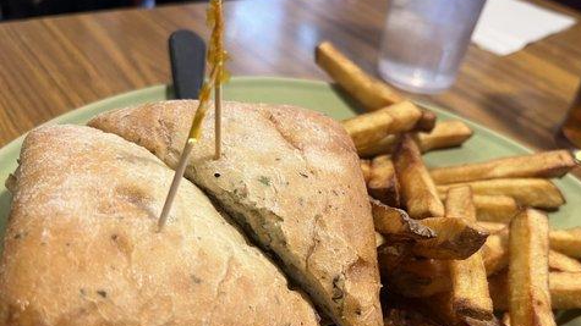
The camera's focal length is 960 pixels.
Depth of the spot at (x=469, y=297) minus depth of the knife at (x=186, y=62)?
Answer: -11.1 centimetres
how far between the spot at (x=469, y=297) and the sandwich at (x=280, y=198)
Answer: 8.9 centimetres
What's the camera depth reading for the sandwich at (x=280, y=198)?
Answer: 38.5 centimetres
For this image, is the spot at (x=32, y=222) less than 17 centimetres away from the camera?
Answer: no
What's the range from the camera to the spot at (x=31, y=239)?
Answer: 34.4 centimetres
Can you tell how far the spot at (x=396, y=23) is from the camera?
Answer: 63.0 centimetres
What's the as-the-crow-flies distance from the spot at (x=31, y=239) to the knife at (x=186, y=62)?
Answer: 19.3 centimetres
